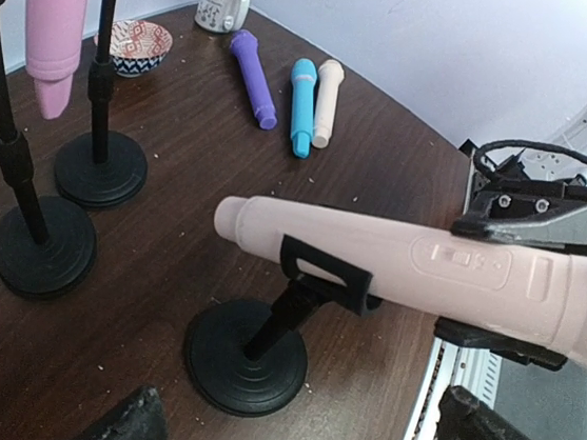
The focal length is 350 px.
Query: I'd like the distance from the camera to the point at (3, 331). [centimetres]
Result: 23.1 centimetres
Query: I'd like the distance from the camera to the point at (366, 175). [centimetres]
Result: 53.7 centimetres
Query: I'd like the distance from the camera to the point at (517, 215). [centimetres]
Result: 15.2 centimetres
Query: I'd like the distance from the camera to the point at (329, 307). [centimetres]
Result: 38.0 centimetres
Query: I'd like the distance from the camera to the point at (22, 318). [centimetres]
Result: 24.6 centimetres
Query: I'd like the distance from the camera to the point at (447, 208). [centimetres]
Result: 57.7 centimetres
